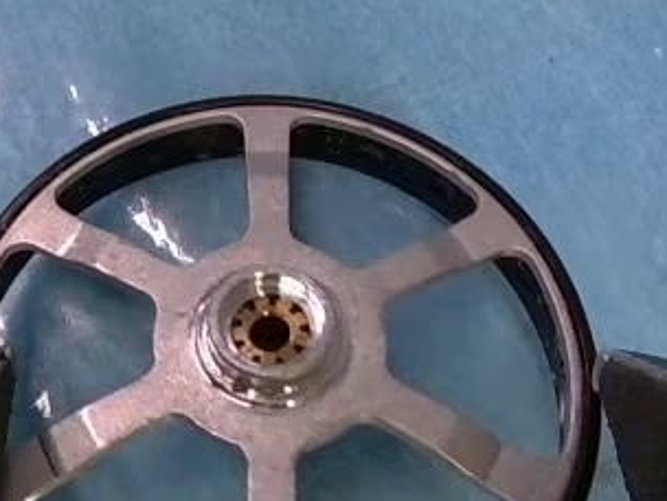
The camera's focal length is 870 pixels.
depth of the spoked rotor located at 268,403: 97 millimetres
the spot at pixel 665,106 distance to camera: 162 millimetres
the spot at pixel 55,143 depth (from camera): 135 millimetres
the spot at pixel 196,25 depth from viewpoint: 147 millimetres
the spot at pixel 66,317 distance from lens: 126 millimetres
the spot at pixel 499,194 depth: 126 millimetres
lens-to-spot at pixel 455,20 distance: 158 millimetres
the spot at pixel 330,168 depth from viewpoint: 140 millimetres
